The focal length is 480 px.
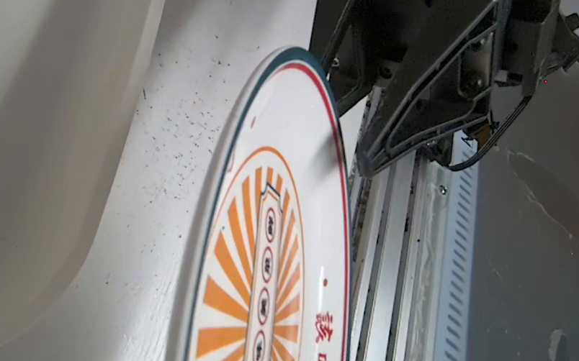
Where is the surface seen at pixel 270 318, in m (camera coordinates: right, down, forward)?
(-0.009, 0.047, 0.187)

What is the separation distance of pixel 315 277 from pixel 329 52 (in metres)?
0.09

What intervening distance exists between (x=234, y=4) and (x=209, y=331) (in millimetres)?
386

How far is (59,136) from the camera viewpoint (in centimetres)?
30.7

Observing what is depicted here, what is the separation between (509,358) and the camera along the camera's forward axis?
0.55 meters

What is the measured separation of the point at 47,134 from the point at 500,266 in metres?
0.49

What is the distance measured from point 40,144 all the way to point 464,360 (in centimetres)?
41.7

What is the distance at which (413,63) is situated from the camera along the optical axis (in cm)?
21.2

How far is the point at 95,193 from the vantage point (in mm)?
226

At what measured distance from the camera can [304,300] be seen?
219mm

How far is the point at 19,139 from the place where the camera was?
290mm

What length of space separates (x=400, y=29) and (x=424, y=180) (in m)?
0.33

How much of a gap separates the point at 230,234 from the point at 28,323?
109 mm

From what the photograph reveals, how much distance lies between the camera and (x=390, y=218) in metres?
0.52

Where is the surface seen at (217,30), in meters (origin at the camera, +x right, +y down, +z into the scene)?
(-0.068, -0.130, 0.438)

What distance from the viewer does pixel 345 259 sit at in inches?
9.85

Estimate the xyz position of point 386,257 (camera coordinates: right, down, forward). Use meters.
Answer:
(0.081, 0.064, 0.494)

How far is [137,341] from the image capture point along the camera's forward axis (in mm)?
311
